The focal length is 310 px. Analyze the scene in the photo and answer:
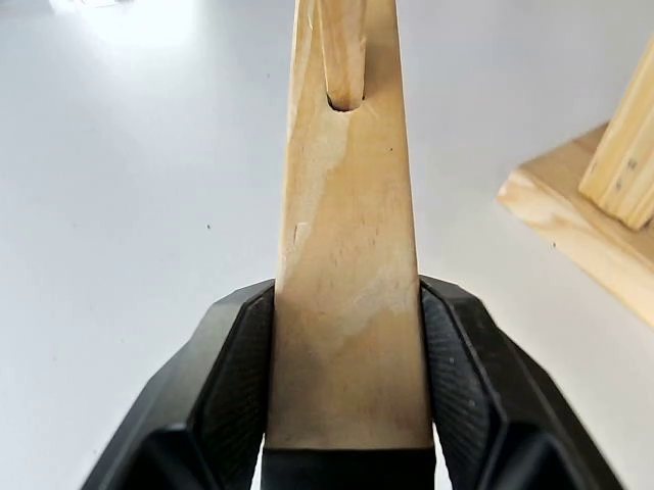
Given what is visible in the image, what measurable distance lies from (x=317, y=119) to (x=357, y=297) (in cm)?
6.0

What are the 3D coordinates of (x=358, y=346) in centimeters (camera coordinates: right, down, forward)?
(0.5, 2.0, 7.8)

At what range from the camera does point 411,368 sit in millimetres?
75

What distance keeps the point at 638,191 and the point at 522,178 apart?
0.181 feet

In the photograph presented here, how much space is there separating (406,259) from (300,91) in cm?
6.7

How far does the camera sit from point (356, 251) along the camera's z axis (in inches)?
3.45

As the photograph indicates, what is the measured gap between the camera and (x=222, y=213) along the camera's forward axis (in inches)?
7.97

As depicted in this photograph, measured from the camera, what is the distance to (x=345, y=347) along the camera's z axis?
0.078 metres

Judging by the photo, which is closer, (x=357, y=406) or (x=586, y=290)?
(x=357, y=406)

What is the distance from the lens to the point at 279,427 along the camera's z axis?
0.072 metres

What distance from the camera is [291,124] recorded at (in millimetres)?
101

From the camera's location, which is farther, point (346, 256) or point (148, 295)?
point (148, 295)

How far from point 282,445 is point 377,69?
116mm

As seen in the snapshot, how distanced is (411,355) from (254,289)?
0.044 m

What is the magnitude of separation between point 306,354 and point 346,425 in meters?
0.019

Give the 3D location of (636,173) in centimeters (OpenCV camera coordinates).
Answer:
(13.8, -4.3, 14.2)

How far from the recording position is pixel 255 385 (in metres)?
0.071

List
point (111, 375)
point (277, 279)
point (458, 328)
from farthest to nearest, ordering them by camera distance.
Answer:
point (111, 375), point (277, 279), point (458, 328)

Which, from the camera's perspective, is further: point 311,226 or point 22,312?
point 22,312

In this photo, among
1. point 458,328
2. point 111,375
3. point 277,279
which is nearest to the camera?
point 458,328

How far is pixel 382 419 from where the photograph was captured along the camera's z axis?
7.2 centimetres

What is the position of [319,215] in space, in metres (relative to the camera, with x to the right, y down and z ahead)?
(-0.005, -0.015, 0.092)

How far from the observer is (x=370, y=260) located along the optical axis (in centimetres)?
8.6
